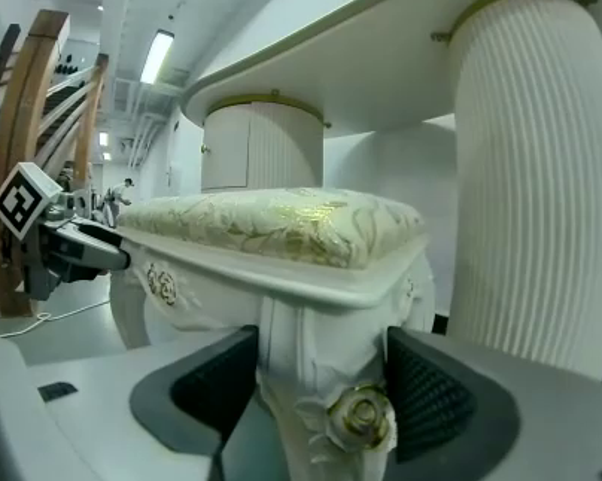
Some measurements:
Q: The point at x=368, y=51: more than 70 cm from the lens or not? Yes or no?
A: No.
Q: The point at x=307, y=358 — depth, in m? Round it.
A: 0.10 m.
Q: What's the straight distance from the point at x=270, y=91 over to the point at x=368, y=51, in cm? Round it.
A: 28 cm.
